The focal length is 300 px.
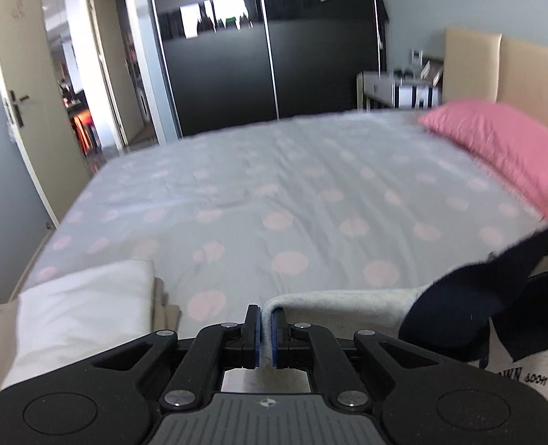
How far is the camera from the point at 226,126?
2.266 meters

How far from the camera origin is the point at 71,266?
2.107ft

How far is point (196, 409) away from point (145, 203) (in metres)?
0.893

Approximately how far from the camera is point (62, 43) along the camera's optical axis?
2416 millimetres

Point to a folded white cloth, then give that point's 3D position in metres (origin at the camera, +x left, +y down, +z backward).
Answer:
(83, 314), at (0.296, 0.138, -0.373)

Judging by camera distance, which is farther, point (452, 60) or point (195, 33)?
point (195, 33)

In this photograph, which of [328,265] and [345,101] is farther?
[345,101]

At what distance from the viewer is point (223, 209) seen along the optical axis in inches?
30.00

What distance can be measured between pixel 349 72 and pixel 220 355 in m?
2.510

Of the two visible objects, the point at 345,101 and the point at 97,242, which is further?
the point at 345,101

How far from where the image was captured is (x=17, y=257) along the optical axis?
123.9 cm

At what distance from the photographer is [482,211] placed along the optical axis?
65.0cm

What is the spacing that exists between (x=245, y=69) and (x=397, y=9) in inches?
52.08

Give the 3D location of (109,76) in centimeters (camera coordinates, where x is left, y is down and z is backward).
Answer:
(192.0, -176.4, -277.7)

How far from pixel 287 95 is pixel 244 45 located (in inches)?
21.24

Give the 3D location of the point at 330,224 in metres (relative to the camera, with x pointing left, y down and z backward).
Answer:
(-0.128, 0.004, -0.664)

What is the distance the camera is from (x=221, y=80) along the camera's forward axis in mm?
2070

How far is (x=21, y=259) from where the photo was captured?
1.274 m
